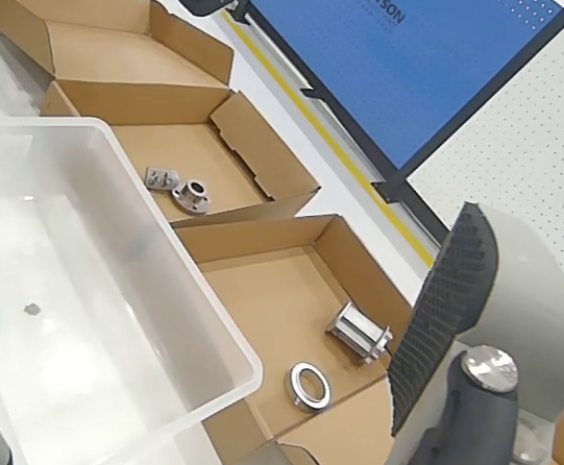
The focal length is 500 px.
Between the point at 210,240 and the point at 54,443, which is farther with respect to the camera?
the point at 210,240

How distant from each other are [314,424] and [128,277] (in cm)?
20.2

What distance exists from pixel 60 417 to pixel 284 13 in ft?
3.264

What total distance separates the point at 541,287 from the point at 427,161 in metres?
0.890

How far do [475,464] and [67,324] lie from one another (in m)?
0.393

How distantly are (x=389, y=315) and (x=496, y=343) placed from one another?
22.95 inches

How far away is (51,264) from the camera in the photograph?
427 mm

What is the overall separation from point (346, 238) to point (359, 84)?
45.9cm

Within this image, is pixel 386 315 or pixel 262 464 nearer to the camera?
pixel 262 464

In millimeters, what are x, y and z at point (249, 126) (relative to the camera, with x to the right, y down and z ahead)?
(-50, -147, 735)

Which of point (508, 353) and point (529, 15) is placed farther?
point (529, 15)

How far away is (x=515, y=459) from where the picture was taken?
8.5cm

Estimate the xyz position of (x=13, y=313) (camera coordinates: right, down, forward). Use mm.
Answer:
(-214, 69, 382)

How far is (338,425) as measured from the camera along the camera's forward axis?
423 mm

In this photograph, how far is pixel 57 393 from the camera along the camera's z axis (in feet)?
1.206

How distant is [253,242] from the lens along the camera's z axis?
61.3cm

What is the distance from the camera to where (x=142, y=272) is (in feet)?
1.452

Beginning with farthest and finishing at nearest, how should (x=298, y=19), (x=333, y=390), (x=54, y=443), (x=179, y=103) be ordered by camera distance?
(x=298, y=19) > (x=179, y=103) > (x=333, y=390) > (x=54, y=443)

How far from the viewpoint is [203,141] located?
0.718m

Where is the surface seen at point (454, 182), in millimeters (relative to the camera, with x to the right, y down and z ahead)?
(303, -78, 917)

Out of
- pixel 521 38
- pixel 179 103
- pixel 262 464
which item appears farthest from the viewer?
pixel 521 38

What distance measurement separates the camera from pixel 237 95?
744 millimetres

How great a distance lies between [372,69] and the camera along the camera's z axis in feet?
3.311
